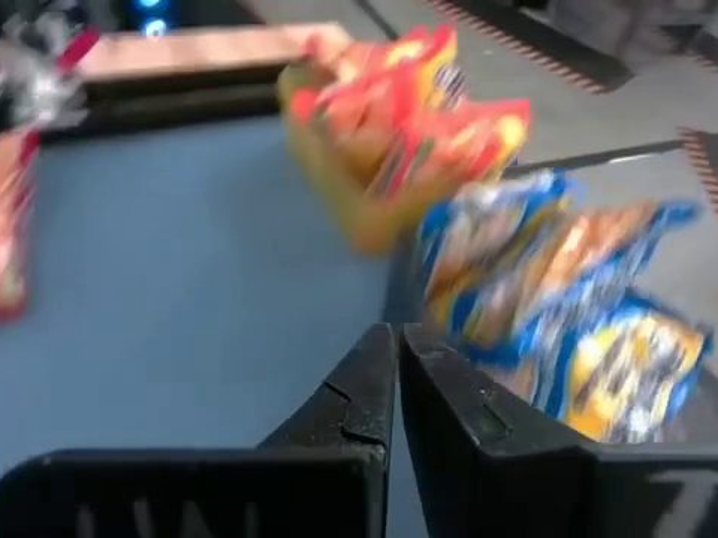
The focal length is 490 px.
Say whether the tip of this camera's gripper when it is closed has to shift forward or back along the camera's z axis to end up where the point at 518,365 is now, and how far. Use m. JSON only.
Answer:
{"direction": "forward", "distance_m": 0.153}

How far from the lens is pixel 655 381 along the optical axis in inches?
10.12

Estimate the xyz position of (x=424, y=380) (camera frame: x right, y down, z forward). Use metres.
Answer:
(0.011, 0.019, 0.083)

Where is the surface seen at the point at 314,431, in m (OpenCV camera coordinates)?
(-0.006, 0.021, 0.062)

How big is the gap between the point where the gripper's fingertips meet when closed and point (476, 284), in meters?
0.164

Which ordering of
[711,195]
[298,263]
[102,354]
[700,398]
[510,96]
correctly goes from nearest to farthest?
[700,398] < [102,354] < [298,263] < [711,195] < [510,96]

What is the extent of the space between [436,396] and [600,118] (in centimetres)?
255.4

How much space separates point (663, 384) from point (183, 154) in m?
0.395

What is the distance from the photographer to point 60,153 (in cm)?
40.6

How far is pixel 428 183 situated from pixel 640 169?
2097mm

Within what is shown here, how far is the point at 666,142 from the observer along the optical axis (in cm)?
221.4

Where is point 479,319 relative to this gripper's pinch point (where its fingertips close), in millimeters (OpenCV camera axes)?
(54, 9, 153)

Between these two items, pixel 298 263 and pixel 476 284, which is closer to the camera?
pixel 476 284

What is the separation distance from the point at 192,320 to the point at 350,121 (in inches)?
6.67

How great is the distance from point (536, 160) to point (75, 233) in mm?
1905

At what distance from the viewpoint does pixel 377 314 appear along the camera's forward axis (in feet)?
1.153

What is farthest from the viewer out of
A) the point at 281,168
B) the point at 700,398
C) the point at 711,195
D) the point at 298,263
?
the point at 711,195

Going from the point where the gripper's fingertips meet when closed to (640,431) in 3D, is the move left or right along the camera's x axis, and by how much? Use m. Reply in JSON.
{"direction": "right", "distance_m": 0.129}

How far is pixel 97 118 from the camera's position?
41.7cm

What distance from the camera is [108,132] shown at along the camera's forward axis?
43.0 centimetres

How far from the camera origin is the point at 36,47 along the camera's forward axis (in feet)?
1.343

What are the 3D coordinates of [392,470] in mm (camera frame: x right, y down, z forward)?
(20, 117, 284)

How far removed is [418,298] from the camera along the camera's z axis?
0.930 feet

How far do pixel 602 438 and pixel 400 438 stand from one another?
0.112m

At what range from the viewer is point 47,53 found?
0.415m

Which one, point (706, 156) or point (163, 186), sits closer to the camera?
point (163, 186)
